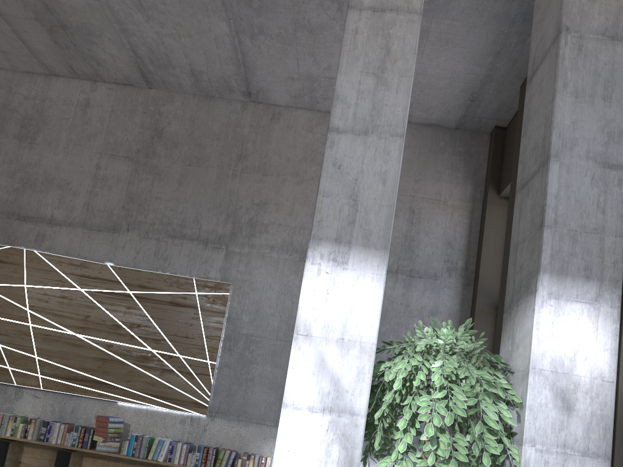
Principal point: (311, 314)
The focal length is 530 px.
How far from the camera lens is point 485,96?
225 inches

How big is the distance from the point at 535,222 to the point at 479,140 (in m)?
4.03

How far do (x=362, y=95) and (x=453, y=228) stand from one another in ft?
12.0

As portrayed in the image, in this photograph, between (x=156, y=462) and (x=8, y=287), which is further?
(x=8, y=287)

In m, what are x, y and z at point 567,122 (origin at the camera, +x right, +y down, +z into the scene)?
(1.32, -0.99, 2.75)

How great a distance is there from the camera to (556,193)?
2.69m

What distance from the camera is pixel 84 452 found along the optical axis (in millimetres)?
5870

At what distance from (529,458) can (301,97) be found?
16.7 feet

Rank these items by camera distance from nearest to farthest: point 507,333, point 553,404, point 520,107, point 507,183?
1. point 553,404
2. point 507,333
3. point 520,107
4. point 507,183

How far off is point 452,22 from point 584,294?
3.28 m

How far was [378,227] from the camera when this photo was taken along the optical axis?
8.82ft

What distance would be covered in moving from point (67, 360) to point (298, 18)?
4293 mm

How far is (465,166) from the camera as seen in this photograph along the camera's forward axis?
6328 millimetres

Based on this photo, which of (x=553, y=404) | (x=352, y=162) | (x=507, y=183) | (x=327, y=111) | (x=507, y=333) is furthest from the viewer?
(x=327, y=111)

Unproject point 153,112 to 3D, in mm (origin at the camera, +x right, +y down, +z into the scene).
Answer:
(-1938, -2469, 6549)

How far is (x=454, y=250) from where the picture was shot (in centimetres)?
616

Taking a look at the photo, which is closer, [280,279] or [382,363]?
[382,363]

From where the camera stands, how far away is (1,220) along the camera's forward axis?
6361mm

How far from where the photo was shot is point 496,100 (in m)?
5.73

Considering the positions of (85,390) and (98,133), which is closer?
(85,390)

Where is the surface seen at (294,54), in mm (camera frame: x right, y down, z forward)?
(-173, -2680, 5509)

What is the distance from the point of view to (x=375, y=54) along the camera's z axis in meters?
2.85

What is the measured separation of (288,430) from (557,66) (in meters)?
2.35
